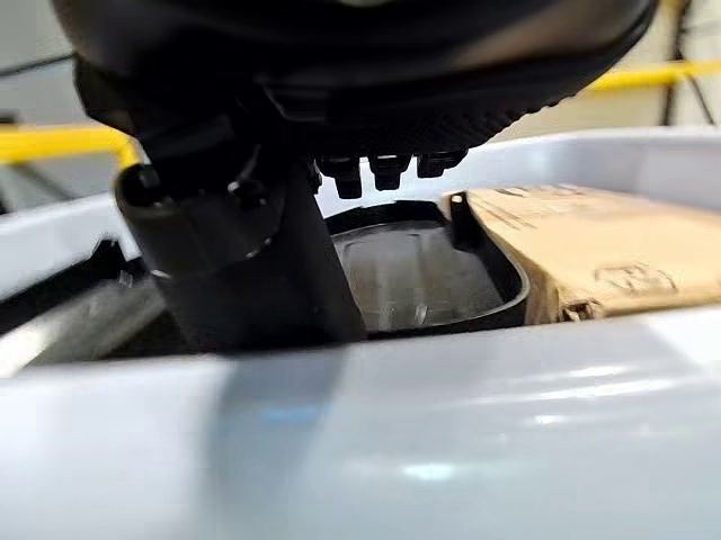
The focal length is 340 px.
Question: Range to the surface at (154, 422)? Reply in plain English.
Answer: The surface at (154, 422) sits about 0.061 metres away.

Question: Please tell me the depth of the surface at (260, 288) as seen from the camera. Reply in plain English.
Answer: Roughly 0.067 metres from the viewpoint.

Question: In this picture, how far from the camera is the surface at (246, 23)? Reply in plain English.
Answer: 0.048 metres from the camera.

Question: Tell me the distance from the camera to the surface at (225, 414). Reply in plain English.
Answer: Roughly 0.060 metres.

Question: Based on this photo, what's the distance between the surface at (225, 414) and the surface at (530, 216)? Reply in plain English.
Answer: It's about 0.221 metres.

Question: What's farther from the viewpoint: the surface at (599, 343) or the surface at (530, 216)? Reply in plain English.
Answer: The surface at (530, 216) is more distant.

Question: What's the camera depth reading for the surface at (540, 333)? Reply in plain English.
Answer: Depth: 0.068 metres.

